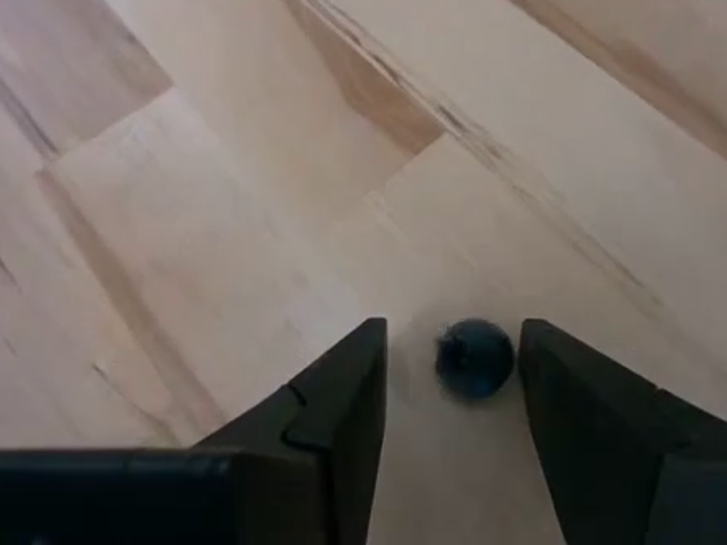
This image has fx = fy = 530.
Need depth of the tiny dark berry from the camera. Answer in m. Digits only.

0.107

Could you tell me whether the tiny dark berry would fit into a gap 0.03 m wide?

yes

